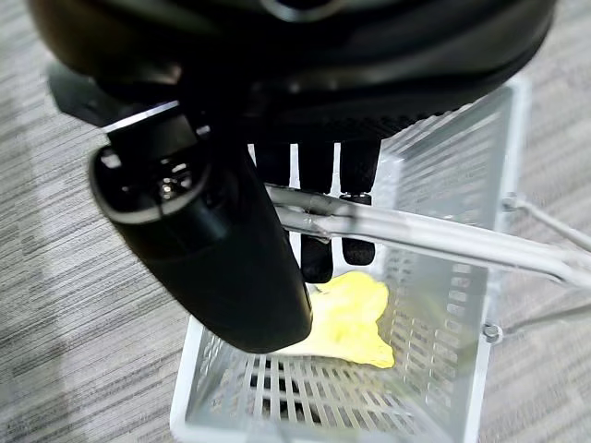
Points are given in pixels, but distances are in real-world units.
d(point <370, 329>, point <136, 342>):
50.2 cm
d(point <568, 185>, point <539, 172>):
6.6 cm
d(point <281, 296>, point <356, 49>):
6.4 cm
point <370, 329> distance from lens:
41.8 cm
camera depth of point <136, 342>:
60.6 cm
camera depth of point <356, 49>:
4.4 cm
